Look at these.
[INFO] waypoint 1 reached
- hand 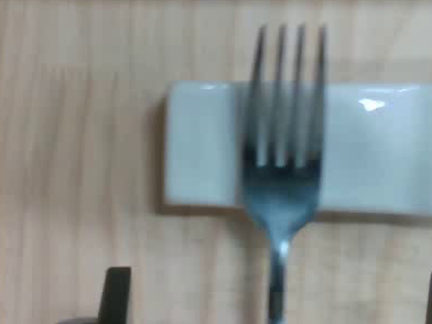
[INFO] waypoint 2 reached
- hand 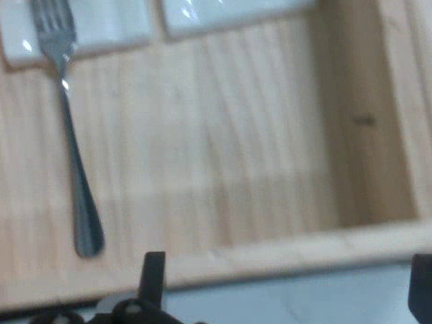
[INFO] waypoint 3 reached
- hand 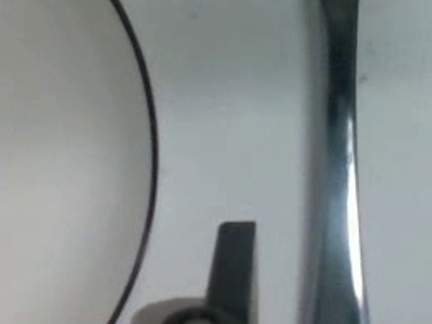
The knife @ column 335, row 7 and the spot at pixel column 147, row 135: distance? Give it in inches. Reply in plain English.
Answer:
Straight-line distance, the knife @ column 335, row 7 to the spot at pixel column 147, row 135: 2.6 inches.
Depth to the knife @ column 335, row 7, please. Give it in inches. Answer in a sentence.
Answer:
Seen from the camera, the knife @ column 335, row 7 lies at a depth of 11.2 inches.
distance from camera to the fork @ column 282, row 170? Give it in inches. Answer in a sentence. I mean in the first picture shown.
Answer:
Along the camera's viewing axis, the fork @ column 282, row 170 is 9.3 inches out.
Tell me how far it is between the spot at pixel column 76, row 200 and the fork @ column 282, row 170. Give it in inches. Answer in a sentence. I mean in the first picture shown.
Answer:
Measured point to point, the spot at pixel column 76, row 200 and the fork @ column 282, row 170 are 3.2 inches apart.
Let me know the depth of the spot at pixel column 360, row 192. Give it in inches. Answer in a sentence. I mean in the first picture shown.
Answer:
The z-distance from the camera to the spot at pixel column 360, row 192 is 9.4 inches.
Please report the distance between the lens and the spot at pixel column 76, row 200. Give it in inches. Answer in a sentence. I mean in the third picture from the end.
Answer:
The camera sees the spot at pixel column 76, row 200 at a depth of 10.2 inches.
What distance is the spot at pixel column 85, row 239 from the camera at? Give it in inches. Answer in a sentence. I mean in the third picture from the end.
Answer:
The spot at pixel column 85, row 239 sits 10.1 inches from the camera.
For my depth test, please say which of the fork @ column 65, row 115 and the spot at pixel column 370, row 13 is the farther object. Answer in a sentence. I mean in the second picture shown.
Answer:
Measured from the camera, the farther of the fork @ column 65, row 115 and the spot at pixel column 370, row 13 is the fork @ column 65, row 115.
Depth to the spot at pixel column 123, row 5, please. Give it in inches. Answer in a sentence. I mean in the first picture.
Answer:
Looking through the camera, the spot at pixel column 123, row 5 is about 10.4 inches away.
